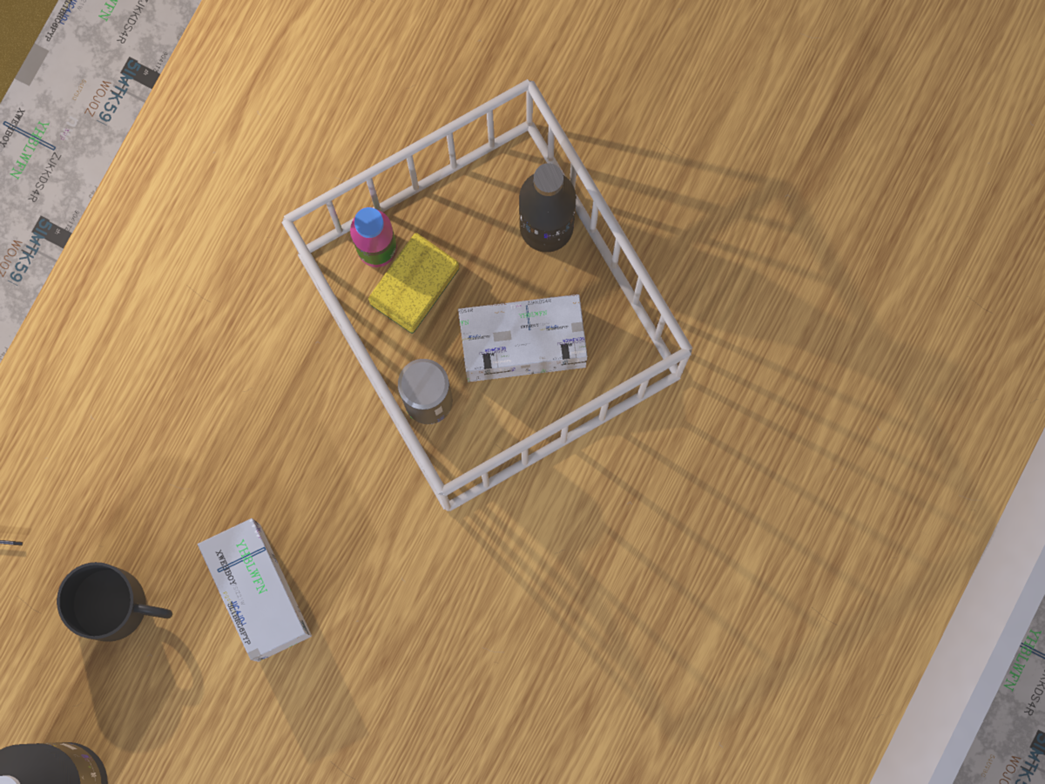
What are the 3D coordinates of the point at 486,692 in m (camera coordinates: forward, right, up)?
(2.528, -0.039, -0.323)

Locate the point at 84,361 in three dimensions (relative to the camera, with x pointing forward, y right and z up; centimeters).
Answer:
(257.9, -48.0, 3.4)

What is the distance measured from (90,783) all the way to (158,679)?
0.519 ft

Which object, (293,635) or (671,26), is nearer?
(293,635)

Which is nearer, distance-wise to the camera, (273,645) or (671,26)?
(273,645)

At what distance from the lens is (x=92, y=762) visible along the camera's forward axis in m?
2.463

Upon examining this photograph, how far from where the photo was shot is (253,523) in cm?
247.8

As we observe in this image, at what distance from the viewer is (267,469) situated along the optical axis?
2562 mm

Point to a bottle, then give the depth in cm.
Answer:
[374,237], 247.7 cm

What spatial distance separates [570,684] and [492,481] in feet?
0.767

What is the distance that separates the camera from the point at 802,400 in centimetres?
257.1

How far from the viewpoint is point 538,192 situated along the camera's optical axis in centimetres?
239.1

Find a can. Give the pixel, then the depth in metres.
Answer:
(425, 391), 2.438 metres

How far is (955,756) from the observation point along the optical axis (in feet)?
7.145

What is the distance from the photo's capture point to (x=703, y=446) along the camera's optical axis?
2565 millimetres

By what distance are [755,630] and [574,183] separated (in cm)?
51.9

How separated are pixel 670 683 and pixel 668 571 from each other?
120 millimetres

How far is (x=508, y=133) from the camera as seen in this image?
2602 millimetres
